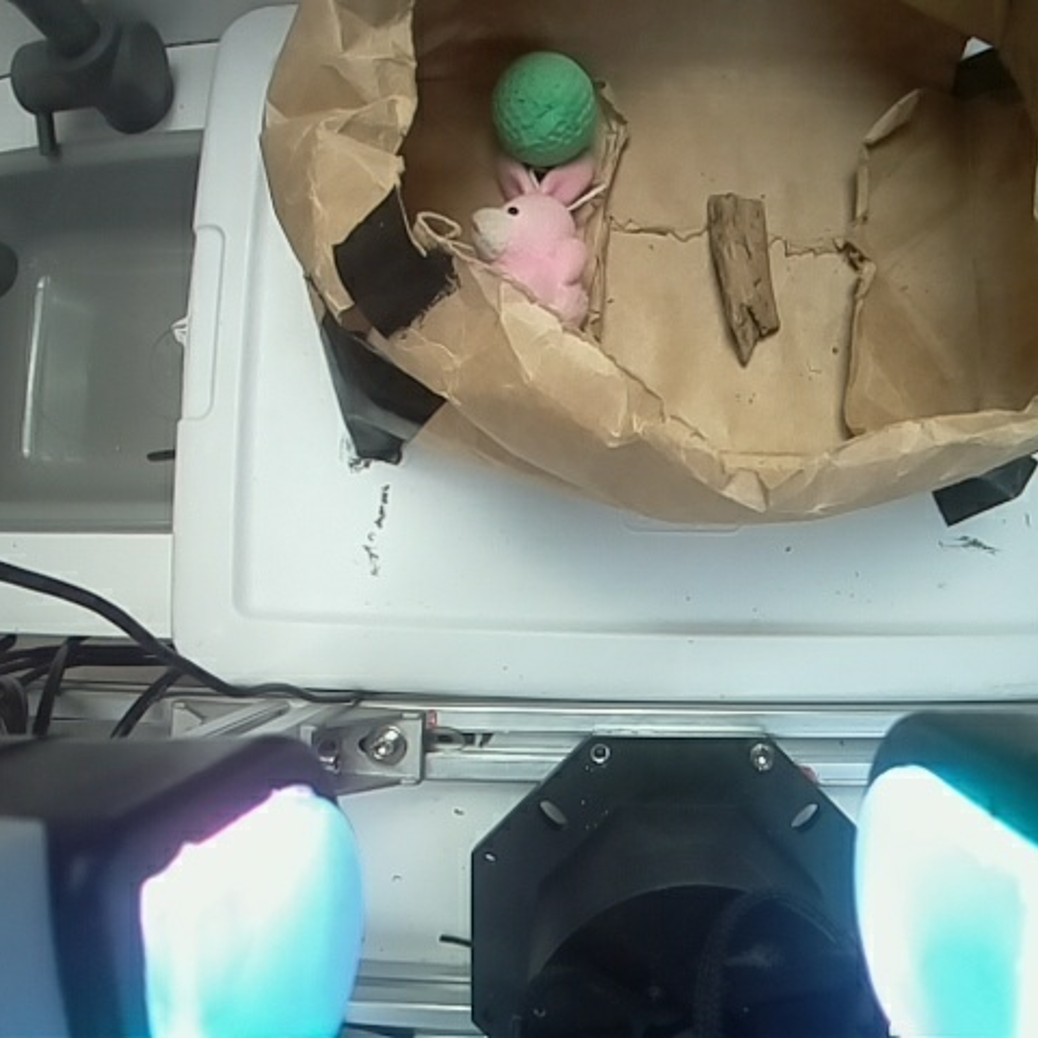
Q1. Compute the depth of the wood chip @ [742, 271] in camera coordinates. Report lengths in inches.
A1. 10.7 inches

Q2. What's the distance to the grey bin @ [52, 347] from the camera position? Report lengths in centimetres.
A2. 31.3 centimetres

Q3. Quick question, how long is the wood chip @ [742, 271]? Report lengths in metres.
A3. 0.062 metres

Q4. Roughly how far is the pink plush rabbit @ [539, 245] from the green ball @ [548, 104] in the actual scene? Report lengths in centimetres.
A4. 5.2 centimetres

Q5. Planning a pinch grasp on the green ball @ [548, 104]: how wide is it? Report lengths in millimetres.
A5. 39 millimetres

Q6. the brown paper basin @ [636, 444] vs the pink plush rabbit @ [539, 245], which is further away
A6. the pink plush rabbit

